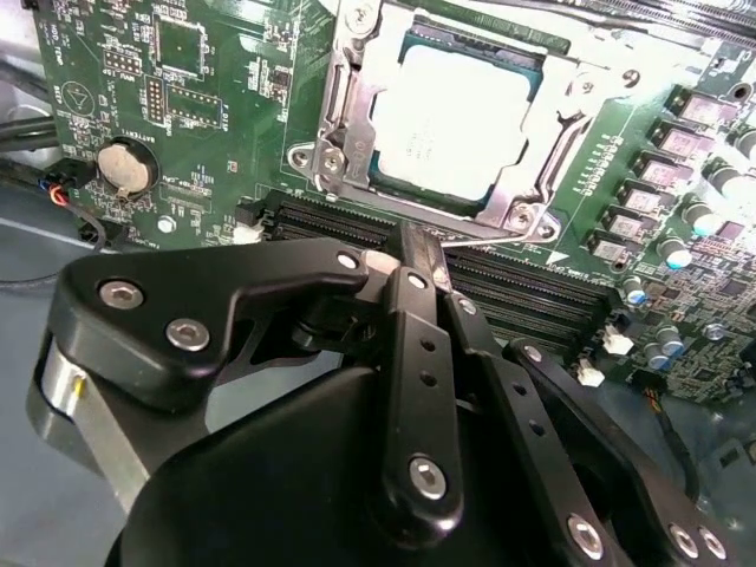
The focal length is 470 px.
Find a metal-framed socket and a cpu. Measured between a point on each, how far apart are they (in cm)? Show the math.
Metal-framed socket: at (343, 154), depth ~ 16.4 cm
Cpu: at (462, 118), depth ~ 14.8 cm
Gap across the image ~ 4.0 cm
Depth gap = 16.4 - 14.8 = 1.6 cm
Total distance = sqrt(gap across the image**2 + depth gap**2) = sqrt(4.0**2 + 1.6**2) = 4.3 cm
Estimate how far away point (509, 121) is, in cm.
14.7
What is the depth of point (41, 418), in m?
0.08
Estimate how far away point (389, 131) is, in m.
0.15
